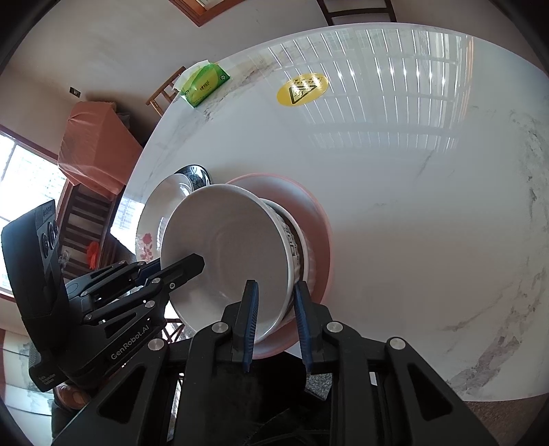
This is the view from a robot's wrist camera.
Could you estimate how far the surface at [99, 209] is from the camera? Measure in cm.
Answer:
203.0 centimeters
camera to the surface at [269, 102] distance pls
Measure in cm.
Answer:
33.2 centimeters
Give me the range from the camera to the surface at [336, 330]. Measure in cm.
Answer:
7.6 centimeters
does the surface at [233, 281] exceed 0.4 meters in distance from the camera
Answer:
no
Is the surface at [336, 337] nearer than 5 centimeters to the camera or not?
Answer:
no
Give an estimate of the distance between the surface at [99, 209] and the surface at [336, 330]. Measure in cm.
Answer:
302.7 centimeters
